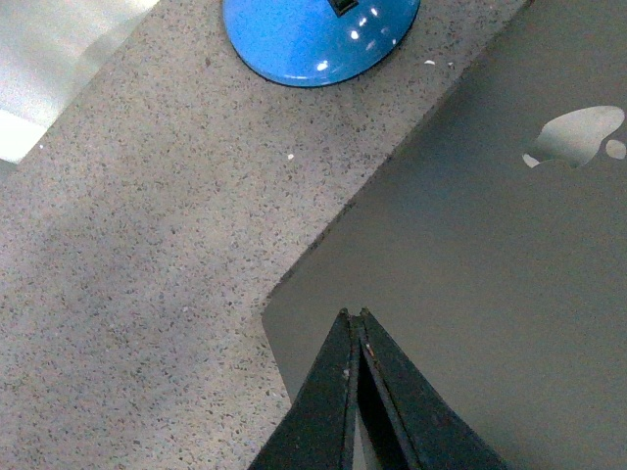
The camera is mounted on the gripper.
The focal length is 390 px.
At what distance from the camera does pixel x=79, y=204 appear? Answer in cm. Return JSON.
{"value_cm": 29.2}
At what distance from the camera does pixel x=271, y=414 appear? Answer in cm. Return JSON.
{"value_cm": 23.3}
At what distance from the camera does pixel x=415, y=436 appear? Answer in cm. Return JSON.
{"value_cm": 6.2}
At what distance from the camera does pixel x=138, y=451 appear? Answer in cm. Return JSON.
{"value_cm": 24.7}
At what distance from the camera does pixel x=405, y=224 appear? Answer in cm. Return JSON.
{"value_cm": 23.3}
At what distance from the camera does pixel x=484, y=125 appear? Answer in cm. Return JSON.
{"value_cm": 23.2}
